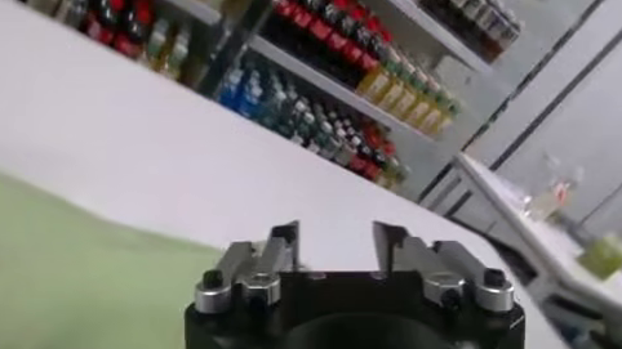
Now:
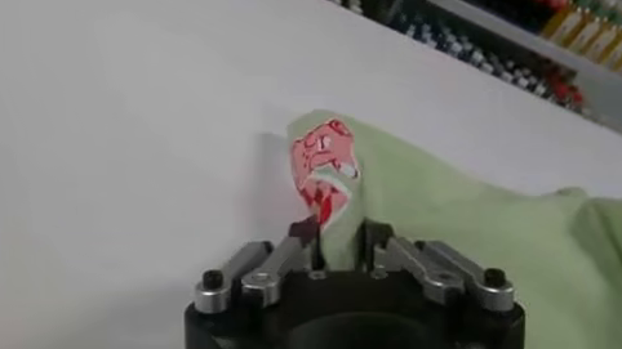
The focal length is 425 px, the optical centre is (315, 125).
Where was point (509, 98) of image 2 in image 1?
[273, 148]
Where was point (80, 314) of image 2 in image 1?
out of view
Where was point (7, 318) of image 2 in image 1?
out of view
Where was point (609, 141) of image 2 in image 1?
[367, 191]
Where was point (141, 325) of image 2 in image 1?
out of view
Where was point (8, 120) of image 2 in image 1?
out of view
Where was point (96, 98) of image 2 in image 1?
out of view
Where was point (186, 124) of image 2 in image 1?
out of view
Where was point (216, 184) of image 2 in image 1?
out of view
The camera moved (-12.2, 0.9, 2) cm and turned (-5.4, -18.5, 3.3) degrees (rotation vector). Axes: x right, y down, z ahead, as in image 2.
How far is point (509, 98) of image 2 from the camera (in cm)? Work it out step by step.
In image 1: (273, 148)
Lens distortion: small
With the camera's turn undone = (273, 148) rotated by (5.4, 18.5, -3.3) degrees = (412, 106)
Shift in x = 412 - 509 = -97 px
Pixels from centre = 412 - 315 = 97 px
Depth = (focal length · move right - pixels from centre · move ahead) / shift = (425 · (-12.2) - 97 · 2) / (-97) = (-5185 - 194) / (-97) = -5379 / (-97) = 55.5 cm
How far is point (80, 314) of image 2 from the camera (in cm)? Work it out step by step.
In image 1: out of view, so can't triangulate
Depth ≈ 17.6 cm
